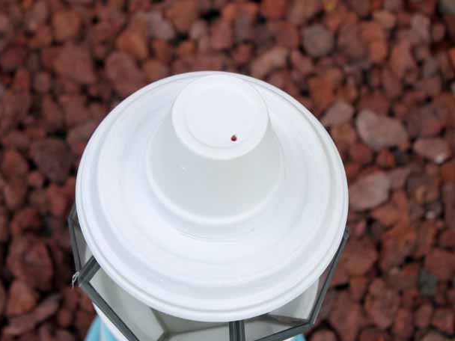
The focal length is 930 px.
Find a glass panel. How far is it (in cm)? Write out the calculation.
Pixel: (77, 241)
Edges: (73, 205), (80, 271)
Size in pixels = √((80 - 73)² + (271 - 205)²) = 66 px
Real size ≈ 4.4 cm
Depth = focal length · real size / size in pixels = 930 · 4.4 / 66 = 62.0 cm
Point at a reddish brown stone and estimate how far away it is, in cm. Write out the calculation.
Pixel: (33, 317)
Edges: (4, 334), (59, 300)
Size in pixels = √((59 - 4)² + (334 - 300)²) = 65 px
Real size ≈ 5.8 cm
Depth = focal length · real size / size in pixels = 930 · 5.8 / 65 = 83.0 cm
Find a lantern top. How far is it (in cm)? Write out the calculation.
Pixel: (212, 206)
Edges: (78, 177), (345, 217)
Size in pixels = √((345 - 78)² + (217 - 177)²) = 270 px
Real size ≈ 15.3 cm
Depth = focal length · real size / size in pixels = 930 · 15.3 / 270 = 52.7 cm
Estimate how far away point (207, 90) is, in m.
0.516
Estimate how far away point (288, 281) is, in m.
0.530
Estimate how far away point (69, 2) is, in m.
0.973
